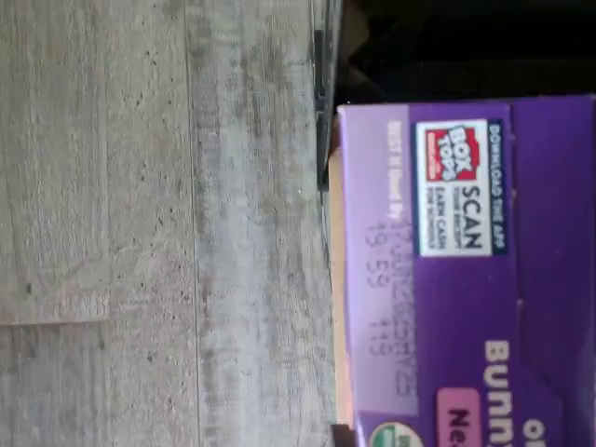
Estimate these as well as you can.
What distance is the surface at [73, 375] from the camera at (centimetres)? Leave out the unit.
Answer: 37.2
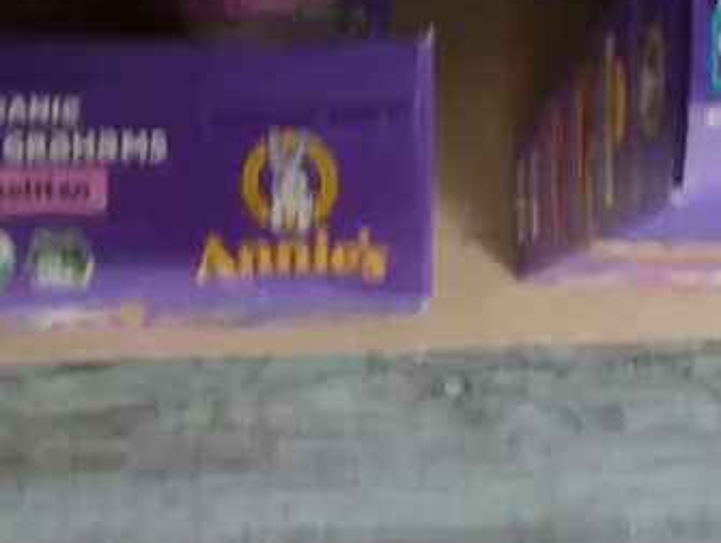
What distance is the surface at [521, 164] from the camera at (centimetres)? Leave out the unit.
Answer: 40.2
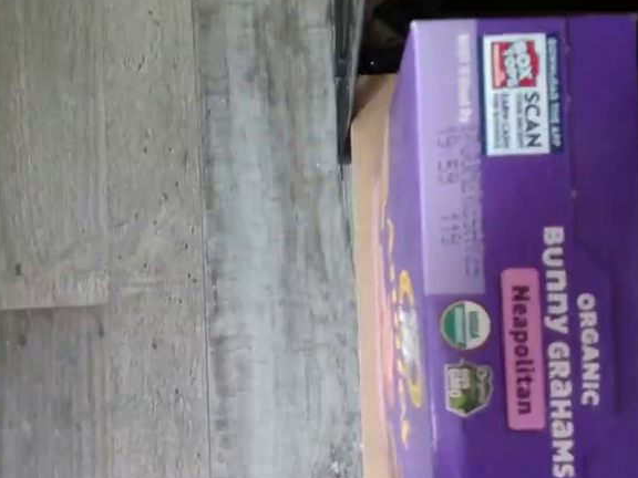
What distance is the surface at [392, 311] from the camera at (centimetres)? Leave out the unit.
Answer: 19.9
